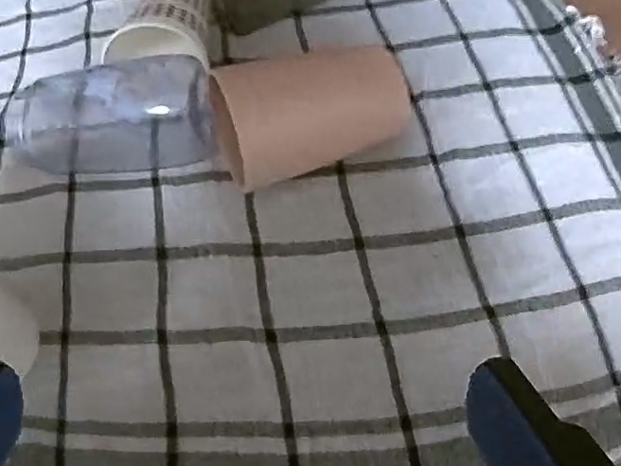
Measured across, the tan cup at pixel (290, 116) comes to 6.4 centimeters.
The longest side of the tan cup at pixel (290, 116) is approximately 11.7 centimeters.
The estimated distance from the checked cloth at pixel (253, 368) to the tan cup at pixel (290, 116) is 13.4 centimeters.
